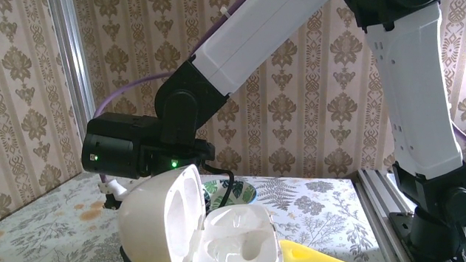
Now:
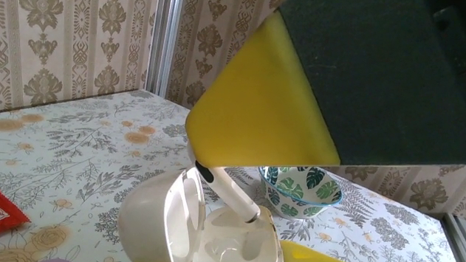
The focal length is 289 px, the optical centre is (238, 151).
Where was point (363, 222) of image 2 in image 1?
[288, 205]
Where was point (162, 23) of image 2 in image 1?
[81, 112]
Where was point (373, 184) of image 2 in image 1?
[297, 171]
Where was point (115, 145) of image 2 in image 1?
[73, 228]
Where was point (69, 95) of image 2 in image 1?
[20, 203]
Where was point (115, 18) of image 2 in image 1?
[38, 125]
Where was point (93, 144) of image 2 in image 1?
[54, 235]
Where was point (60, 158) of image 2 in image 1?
[29, 257]
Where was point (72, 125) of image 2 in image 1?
[31, 227]
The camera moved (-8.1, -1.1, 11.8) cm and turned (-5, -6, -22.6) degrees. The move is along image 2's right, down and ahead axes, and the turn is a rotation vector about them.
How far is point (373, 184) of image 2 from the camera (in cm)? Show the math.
In image 1: (297, 171)
Lens distortion: small
Without the rotation = (297, 171) rotated by (5, 6, 22.6) degrees = (320, 174)
Parallax in x = 320 - 373 = -53 px
Pixels from centre = 320 - 238 = 82 px
Depth = (focal length * move right - pixels from centre * move ahead) / parallax = (289 * (-8.1) - 82 * 11.8) / (-53) = (-2340.9 - 967.6) / (-53) = -3308.5 / (-53) = 62.4 cm
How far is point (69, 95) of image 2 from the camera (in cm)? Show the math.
In image 1: (20, 203)
Lens distortion: small
Without the rotation = (20, 203) rotated by (5, 6, 22.6) degrees = (65, 100)
Parallax in y = 100 - 95 = 5 px, too small to triangulate
Depth: about 55.6 cm
